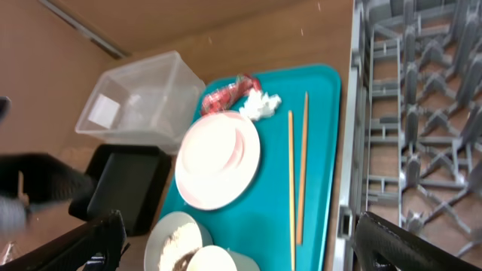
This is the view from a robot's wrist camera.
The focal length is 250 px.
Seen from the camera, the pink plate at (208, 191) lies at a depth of 43.0 centimetres.
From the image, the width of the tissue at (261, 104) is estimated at 5.3 centimetres.
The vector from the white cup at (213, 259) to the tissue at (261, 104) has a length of 25.7 centimetres.
